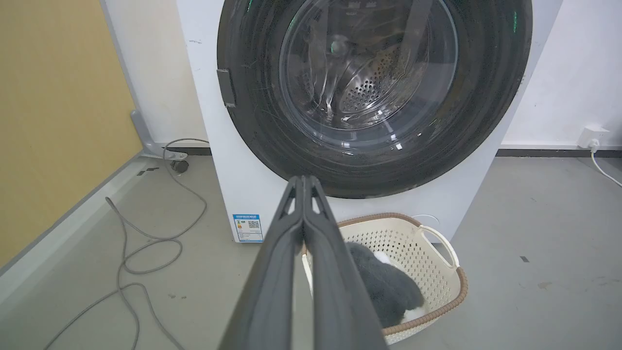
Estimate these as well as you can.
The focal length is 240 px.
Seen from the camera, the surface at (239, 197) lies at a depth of 58 centimetres.
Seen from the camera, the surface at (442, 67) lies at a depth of 42 centimetres.
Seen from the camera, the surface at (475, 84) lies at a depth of 39 centimetres.
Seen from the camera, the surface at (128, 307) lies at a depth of 56 centimetres.
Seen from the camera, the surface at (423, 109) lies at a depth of 47 centimetres.
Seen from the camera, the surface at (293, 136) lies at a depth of 47 centimetres.
